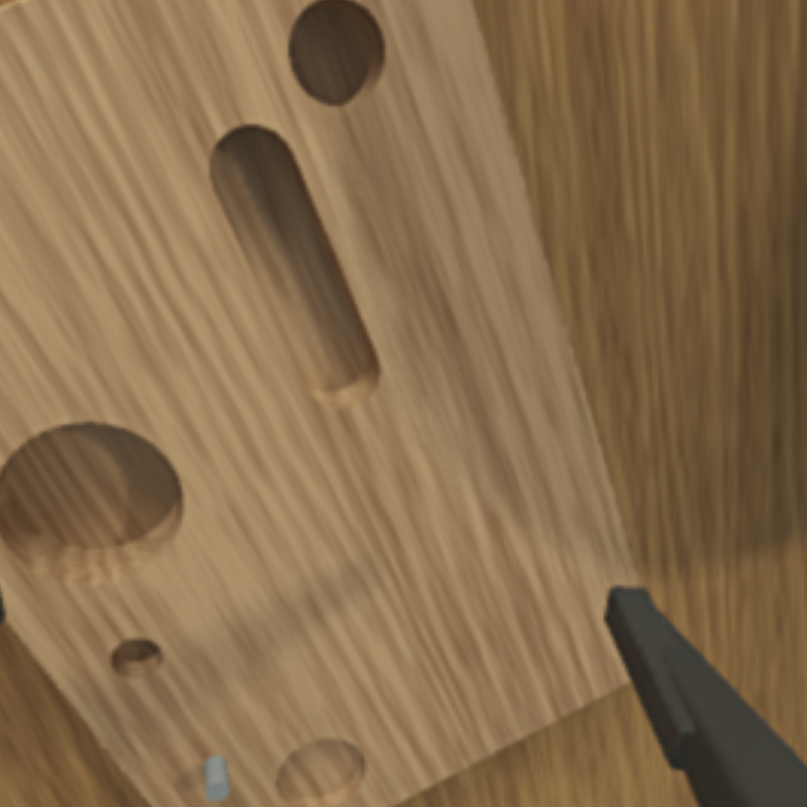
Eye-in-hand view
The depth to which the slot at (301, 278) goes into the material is 1.2 cm.
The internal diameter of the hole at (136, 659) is 1.1 cm.
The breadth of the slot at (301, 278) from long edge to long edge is 1.6 cm.
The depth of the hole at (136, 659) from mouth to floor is 0.7 cm.
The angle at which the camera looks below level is 65°.
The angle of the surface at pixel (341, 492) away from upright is 90°.
